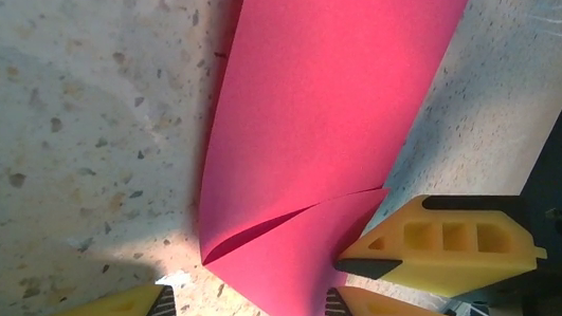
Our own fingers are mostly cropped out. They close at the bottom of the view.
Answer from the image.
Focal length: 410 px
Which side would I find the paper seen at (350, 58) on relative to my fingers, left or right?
right
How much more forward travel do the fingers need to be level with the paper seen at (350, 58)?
around 4.1 cm
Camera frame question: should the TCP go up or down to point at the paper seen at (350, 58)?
up
